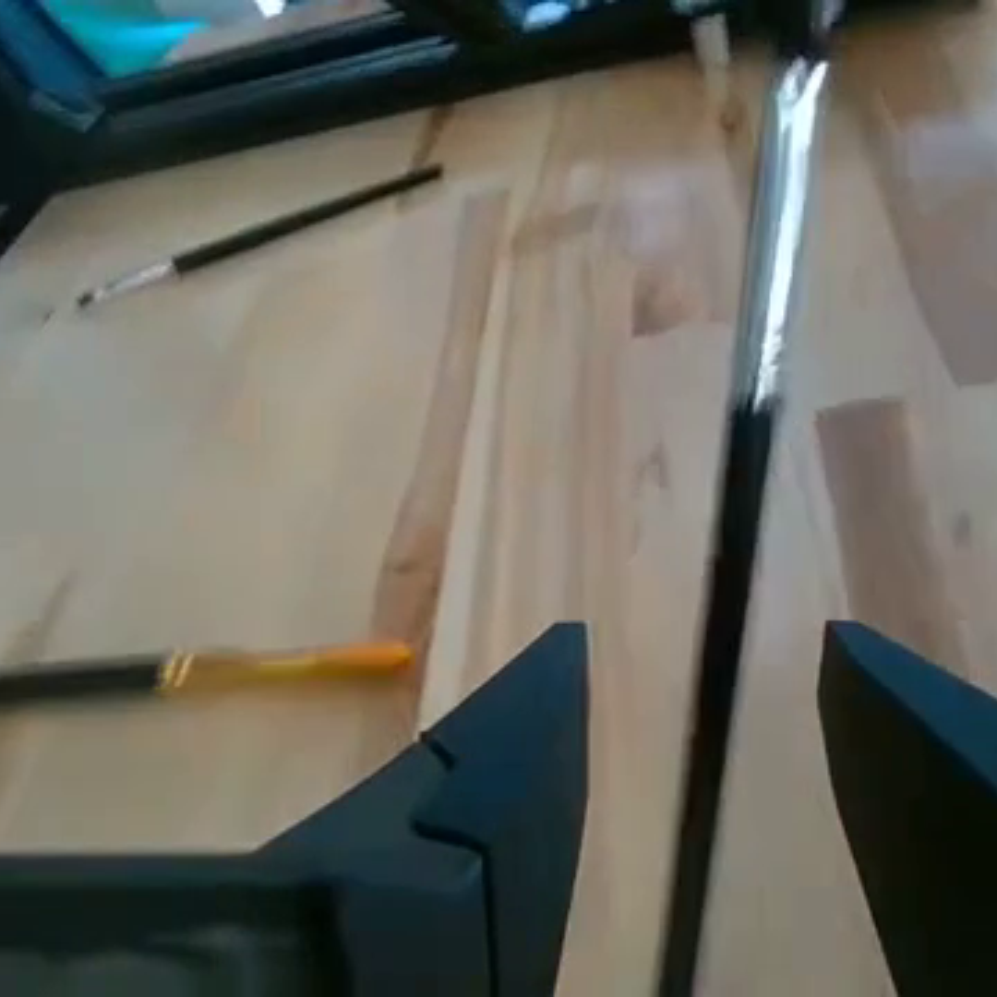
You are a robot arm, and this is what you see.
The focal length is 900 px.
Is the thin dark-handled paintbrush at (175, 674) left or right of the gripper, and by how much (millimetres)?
left by 110 mm
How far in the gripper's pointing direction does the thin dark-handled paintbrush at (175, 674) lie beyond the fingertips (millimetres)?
approximately 73 mm
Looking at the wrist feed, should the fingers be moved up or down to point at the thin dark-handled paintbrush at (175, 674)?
down
